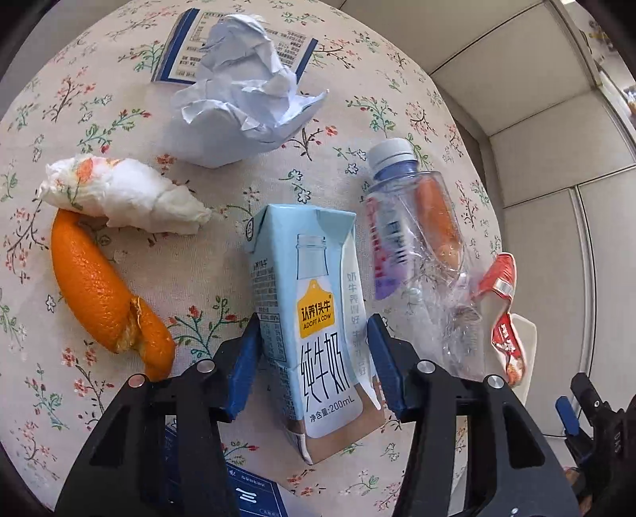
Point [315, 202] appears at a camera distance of 150mm.
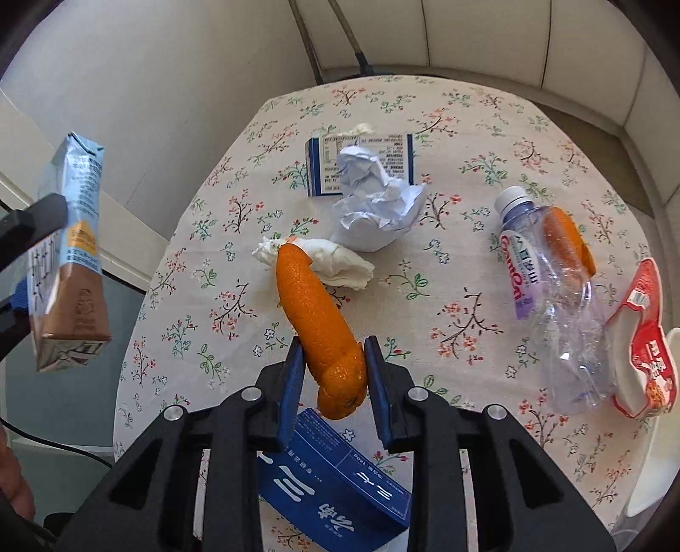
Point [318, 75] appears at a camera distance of 621mm.
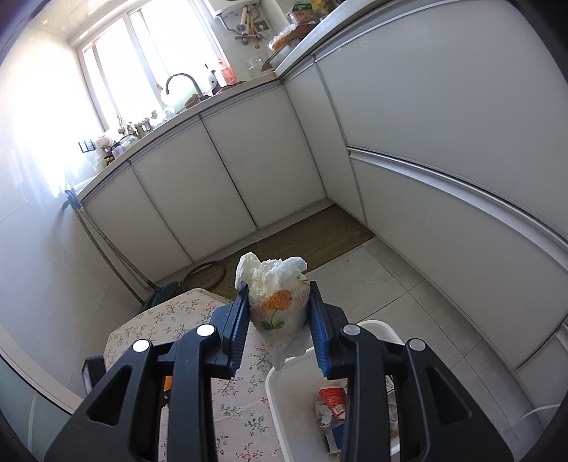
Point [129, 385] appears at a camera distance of 42mm.
